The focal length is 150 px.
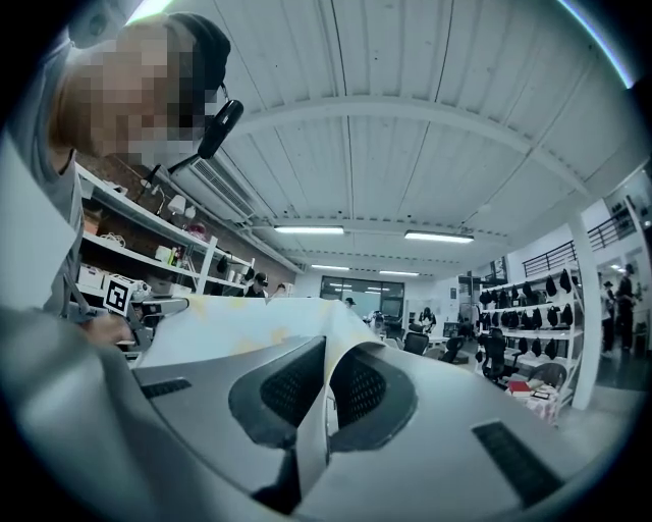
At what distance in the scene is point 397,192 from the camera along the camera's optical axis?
194.3 cm

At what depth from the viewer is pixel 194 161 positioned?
4.549 feet

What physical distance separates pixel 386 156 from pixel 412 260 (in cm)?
361.1

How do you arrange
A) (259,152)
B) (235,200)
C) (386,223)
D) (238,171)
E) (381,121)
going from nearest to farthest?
1. (381,121)
2. (259,152)
3. (238,171)
4. (235,200)
5. (386,223)

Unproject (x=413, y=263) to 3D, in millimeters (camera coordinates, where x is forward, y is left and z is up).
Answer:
(4328, -2688, -166)

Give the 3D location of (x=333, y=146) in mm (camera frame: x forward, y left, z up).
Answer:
(1461, -94, 1216)

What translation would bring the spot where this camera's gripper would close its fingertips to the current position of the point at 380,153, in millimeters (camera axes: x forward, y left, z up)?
(1336, -613, 1197)

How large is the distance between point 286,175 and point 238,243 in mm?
2193

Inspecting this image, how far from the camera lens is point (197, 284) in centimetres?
180.6

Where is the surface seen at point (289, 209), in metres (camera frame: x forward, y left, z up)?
(2.730, 0.647, 0.895)

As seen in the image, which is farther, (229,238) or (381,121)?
(229,238)

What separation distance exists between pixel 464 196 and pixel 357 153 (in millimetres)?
1644

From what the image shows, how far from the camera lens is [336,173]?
6.035 feet

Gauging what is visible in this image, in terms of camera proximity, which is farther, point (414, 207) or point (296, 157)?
point (414, 207)

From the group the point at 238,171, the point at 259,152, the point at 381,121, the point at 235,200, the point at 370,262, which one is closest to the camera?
the point at 381,121

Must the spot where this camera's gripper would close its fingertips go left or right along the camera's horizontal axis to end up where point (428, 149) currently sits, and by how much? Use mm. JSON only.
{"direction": "right", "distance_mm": 1091}

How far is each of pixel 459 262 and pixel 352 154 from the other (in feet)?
15.01

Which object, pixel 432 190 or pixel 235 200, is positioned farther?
pixel 235 200

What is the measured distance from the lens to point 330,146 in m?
1.47

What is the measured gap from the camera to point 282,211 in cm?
282.0

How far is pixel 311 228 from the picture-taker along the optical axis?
8.436ft

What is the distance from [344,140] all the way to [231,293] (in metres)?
3.10

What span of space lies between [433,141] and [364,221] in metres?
1.73

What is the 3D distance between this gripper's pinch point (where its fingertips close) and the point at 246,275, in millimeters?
3034

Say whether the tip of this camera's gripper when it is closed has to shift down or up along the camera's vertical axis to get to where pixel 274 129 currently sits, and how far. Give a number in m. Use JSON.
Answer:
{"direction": "up", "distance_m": 1.405}

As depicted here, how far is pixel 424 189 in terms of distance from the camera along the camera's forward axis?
5.813ft

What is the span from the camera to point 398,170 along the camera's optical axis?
5.274 ft
